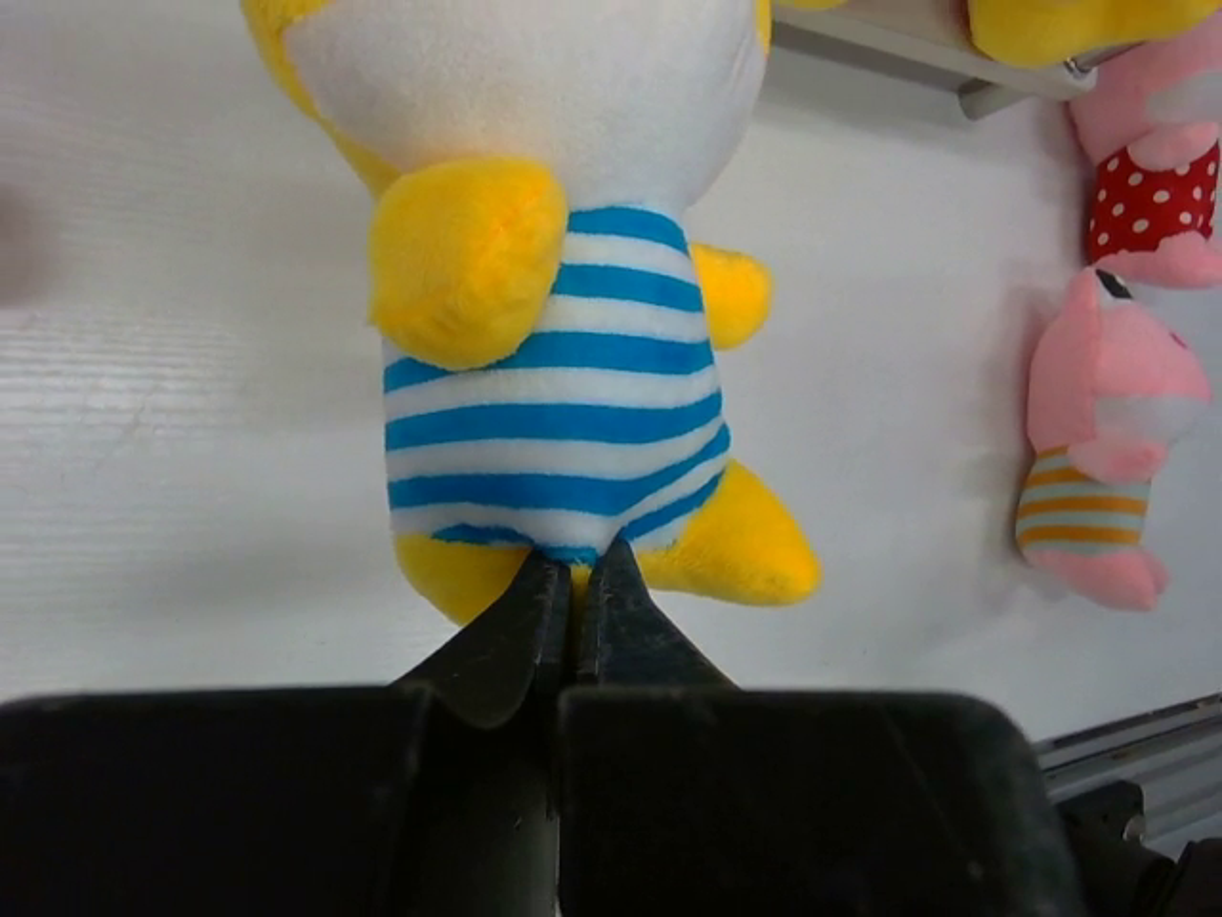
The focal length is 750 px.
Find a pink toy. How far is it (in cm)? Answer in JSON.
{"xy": [1117, 383], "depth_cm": 41.5}
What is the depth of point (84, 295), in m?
0.249
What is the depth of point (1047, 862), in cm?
3.0
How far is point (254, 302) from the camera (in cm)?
27.4
